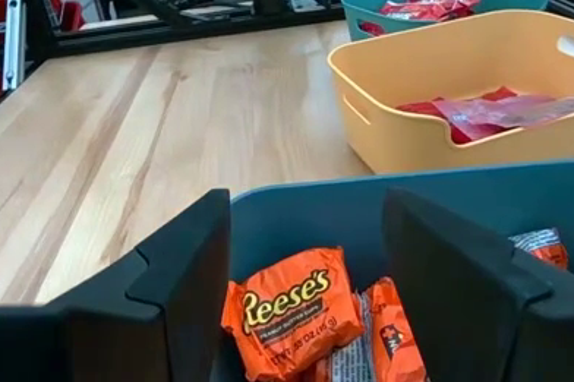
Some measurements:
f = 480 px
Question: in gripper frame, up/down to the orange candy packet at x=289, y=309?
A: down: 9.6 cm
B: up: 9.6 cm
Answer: A

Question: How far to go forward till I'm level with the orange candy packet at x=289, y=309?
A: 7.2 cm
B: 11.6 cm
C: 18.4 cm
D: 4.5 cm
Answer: A

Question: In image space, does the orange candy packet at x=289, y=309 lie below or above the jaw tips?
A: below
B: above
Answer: A

